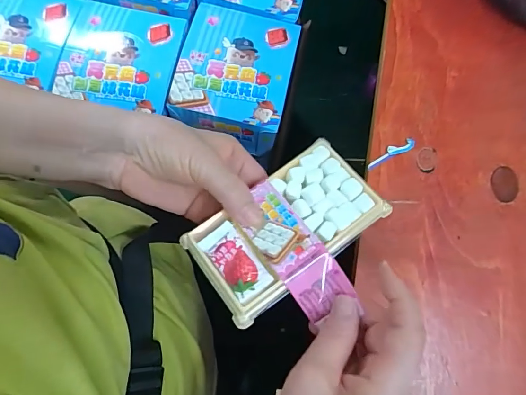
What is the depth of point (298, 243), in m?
0.259
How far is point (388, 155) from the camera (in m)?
0.325
